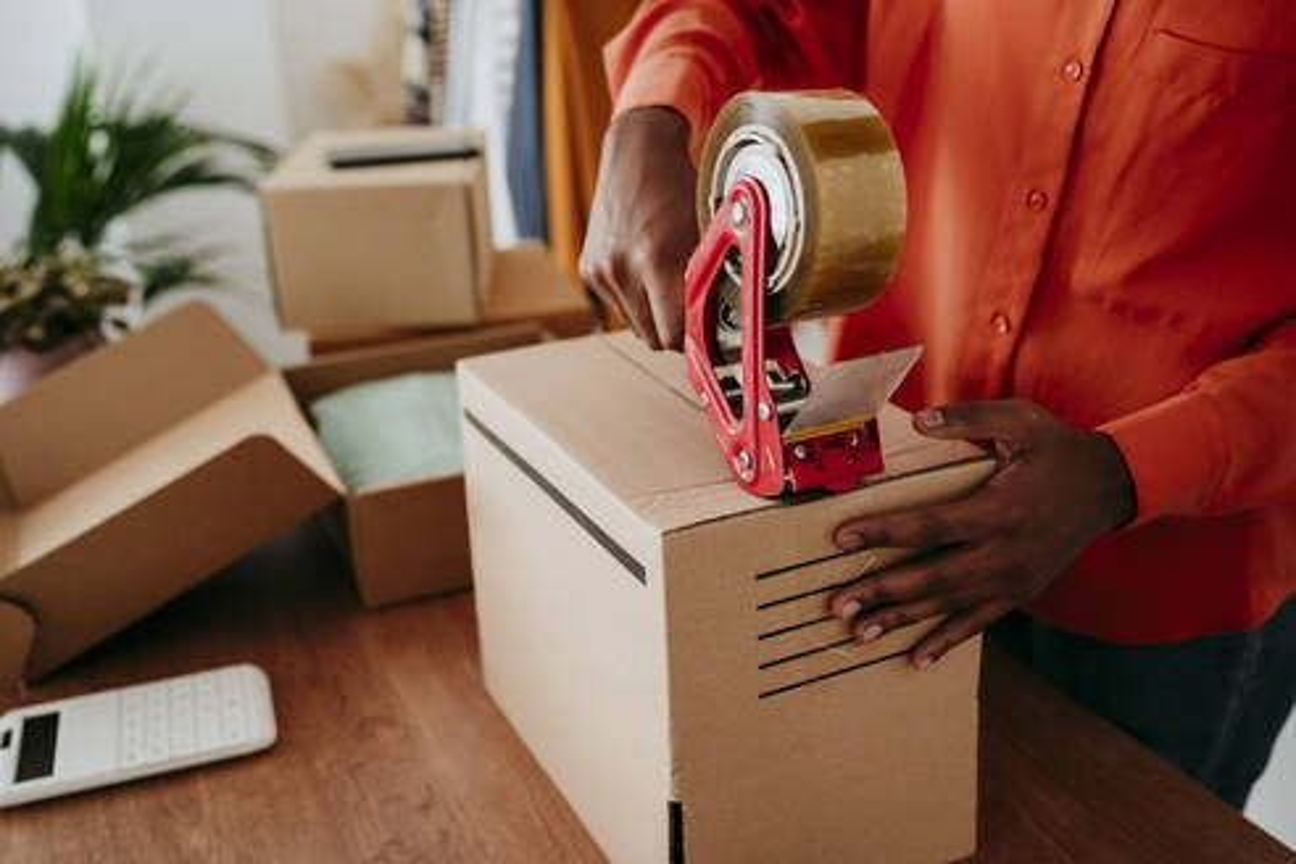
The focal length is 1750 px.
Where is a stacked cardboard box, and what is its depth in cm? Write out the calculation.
Location: (380, 235)
Opposite edges: (267, 233), (488, 235)
Span in pixels = √((488 − 267)² + (235 − 233)²) = 221 px
True span ≈ 20.5 cm
Distance from the camera = focal length × true span ÷ span in pixels = 1750 × 20.5 ÷ 221 = 162.3 cm
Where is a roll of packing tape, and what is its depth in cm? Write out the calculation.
Location: (812, 196)
Opposite edges: (767, 93), (862, 306)
Span in pixels = √((862 − 767)² + (306 − 93)²) = 233 px
True span ≈ 12.0 cm
Distance from the camera = focal length × true span ÷ span in pixels = 1750 × 12.0 ÷ 233 = 90.1 cm
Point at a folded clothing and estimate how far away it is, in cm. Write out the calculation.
Location: (391, 430)
Opposite edges: (320, 438), (457, 420)
Span in pixels = √((457 − 320)² + (438 − 420)²) = 138 px
True span ≈ 11.2 cm
Distance from the camera = focal length × true span ÷ span in pixels = 1750 × 11.2 ÷ 138 = 142.0 cm
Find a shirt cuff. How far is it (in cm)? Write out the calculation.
Location: (1170, 457)
Opposite edges: (1168, 514), (1176, 396)
Span in pixels = √((1176 − 1168)² + (514 − 396)²) = 118 px
True span ≈ 6.9 cm
Distance from the camera = focal length × true span ÷ span in pixels = 1750 × 6.9 ÷ 118 = 102.3 cm
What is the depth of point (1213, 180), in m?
1.091
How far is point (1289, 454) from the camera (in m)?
1.039
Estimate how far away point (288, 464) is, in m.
1.235
